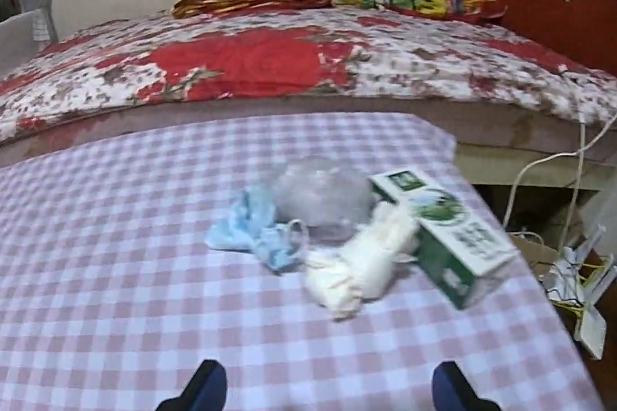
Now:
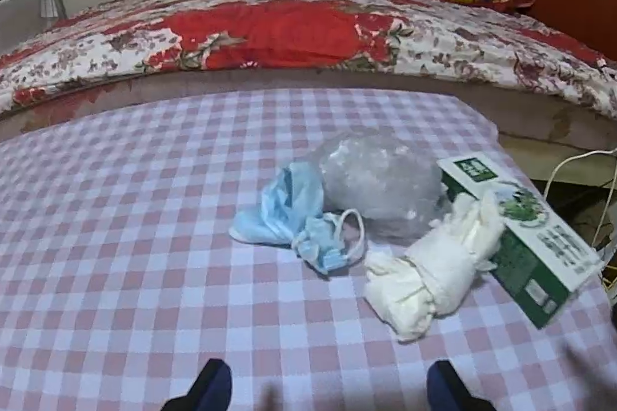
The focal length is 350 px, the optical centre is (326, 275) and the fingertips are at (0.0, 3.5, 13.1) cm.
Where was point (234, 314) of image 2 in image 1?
[208, 304]
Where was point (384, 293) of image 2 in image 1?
[318, 282]
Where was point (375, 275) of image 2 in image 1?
[313, 270]
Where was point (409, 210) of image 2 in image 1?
[343, 218]
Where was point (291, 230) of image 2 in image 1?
[251, 238]
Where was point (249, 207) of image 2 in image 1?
[221, 221]
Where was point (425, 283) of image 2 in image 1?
[352, 274]
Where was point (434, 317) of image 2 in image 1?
[362, 300]
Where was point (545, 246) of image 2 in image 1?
[458, 240]
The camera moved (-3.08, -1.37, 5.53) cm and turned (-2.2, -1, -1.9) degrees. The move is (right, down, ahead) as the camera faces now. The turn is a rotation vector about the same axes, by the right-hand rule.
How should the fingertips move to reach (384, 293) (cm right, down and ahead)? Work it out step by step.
Match in image 1: (318, 282)
Lens distortion: small
Corrected for the turn = (318, 282) rotated by (2.2, 1, 1.9) degrees = (324, 268)
Shift in x = 324 - 384 = -60 px
Pixels from centre = 324 - 326 = -2 px
Depth = (focal length · move right - pixels from centre · move ahead) / shift = (350 · (-3.08) - (-2) · 5.53) / (-60) = (-1078 - (-11.06)) / (-60) = -1066.94 / (-60) = 17.8 cm
Right of the camera = (x - centre x) · depth / focal length = (384 - 326) · 17.8 / 350 = 2.9 cm
Down from the camera = (y - centre y) · depth / focal length = (293 - 275) · 17.8 / 350 = 0.9 cm
Offset = (right, down, depth) - fingertips = (2.9, 0.9, 17.8) - (0.0, 3.5, 13.1) = (2.9, -2.6, 4.7) cm
Between the fingers? no
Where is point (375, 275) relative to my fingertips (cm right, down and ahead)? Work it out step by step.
Match in image 1: (313, 270)
Lens distortion: small
Corrected for the turn = (313, 270) rotated by (2.2, 1, 1.9) degrees = (319, 256)
Shift in x = 319 - 375 = -56 px
Pixels from centre = 319 - 326 = -7 px
Depth = (focal length · move right - pixels from centre · move ahead) / shift = (350 · (-3.08) - (-7) · 5.53) / (-56) = (-1078 - (-38.71)) / (-56) = -1039.29 / (-56) = 18.6 cm
Right of the camera = (x - centre x) · depth / focal length = (375 - 326) · 18.6 / 350 = 2.6 cm
Down from the camera = (y - centre y) · depth / focal length = (275 - 275) · 18.6 / 350 = 0.0 cm
Offset = (right, down, depth) - fingertips = (2.6, 0.0, 18.6) - (0.0, 3.5, 13.1) = (2.6, -3.5, 5.5) cm
Between the fingers? no
